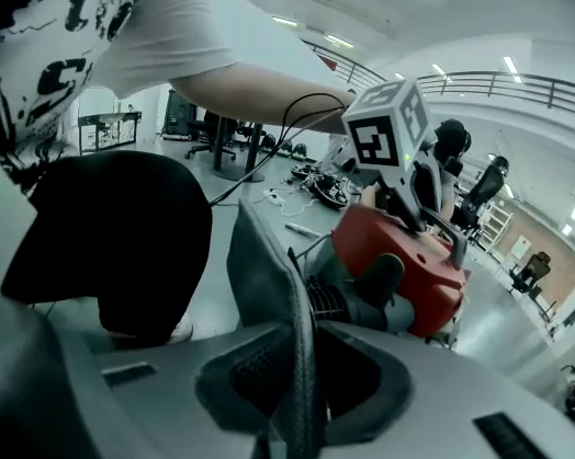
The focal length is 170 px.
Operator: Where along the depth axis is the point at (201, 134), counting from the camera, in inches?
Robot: The depth is 127.0 in.
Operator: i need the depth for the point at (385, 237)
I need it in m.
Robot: I'd estimate 0.162 m.
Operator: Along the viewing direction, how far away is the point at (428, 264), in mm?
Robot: It's 133 mm away.
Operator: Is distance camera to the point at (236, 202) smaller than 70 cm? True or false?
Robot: False.
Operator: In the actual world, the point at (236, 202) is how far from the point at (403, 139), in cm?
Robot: That's roughly 114.3 cm.
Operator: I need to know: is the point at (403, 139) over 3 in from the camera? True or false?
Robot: True.
